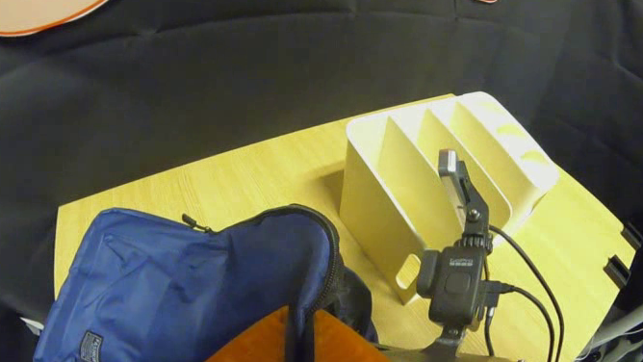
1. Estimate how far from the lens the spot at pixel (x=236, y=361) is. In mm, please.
The spot at pixel (x=236, y=361) sits about 87 mm away.
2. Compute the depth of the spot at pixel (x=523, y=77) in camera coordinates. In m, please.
I'd say 0.957 m.
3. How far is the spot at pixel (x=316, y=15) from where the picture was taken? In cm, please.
45.1 cm from the camera.
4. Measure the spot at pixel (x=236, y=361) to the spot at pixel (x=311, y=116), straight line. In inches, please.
roughly 24.9 in
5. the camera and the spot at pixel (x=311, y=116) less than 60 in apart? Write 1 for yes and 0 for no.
1
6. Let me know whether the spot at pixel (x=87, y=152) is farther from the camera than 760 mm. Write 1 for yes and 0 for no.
0
